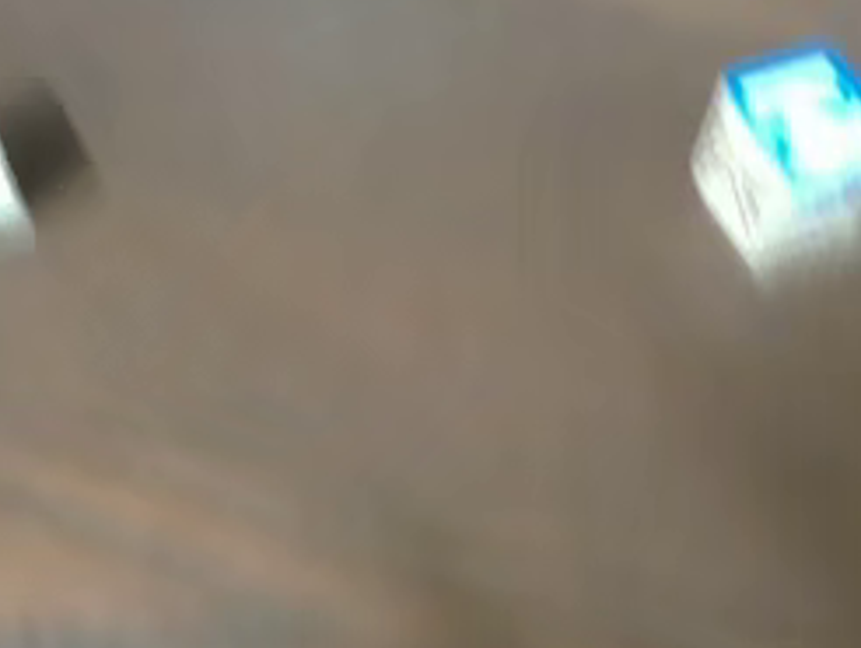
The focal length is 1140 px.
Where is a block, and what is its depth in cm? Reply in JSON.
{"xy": [803, 155], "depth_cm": 23.3}
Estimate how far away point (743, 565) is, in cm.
21.7
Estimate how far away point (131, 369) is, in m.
0.228
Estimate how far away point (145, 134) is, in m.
0.261
